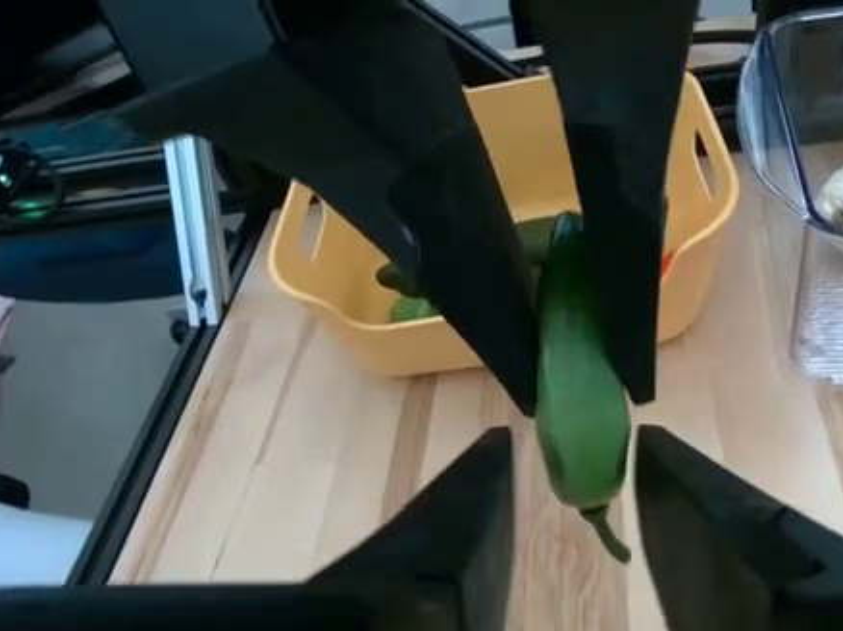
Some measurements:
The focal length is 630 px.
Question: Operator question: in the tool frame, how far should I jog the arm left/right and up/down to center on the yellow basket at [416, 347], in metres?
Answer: left: 0.057 m and down: 0.046 m

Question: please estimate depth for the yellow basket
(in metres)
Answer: 0.293 m

